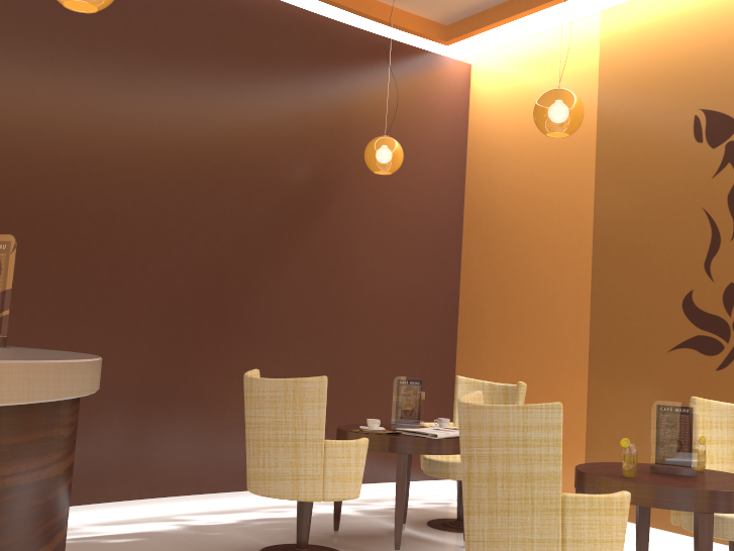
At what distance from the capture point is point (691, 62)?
19.9 ft

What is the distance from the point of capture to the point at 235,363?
6.54 metres

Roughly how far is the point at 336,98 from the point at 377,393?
2.41 m

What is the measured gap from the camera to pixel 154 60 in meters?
6.11

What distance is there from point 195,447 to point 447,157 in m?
3.32

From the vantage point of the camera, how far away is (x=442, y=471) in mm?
6014

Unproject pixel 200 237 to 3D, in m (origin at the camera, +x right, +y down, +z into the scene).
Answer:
(-1.17, -0.27, 6.36)

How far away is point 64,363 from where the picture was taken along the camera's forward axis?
228 centimetres

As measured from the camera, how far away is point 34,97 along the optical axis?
5440mm

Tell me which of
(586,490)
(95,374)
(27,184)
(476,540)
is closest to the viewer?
(95,374)

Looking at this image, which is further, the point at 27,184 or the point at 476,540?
the point at 27,184

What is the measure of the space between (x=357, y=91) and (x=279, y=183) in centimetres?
112

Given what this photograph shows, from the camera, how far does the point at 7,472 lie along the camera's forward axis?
7.01 ft

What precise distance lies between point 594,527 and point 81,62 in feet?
13.8

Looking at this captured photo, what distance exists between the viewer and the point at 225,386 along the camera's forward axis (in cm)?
648

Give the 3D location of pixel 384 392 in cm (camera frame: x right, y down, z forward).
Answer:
(14, 96, 738)

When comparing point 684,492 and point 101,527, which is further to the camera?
point 101,527

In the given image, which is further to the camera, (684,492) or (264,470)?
(264,470)

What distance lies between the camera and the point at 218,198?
21.2ft

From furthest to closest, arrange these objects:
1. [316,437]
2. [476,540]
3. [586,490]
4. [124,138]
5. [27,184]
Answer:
[124,138], [27,184], [316,437], [586,490], [476,540]

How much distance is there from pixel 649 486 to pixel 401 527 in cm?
183

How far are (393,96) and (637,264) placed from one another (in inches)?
100

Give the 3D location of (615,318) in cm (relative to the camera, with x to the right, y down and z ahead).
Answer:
(179, 31, 641)
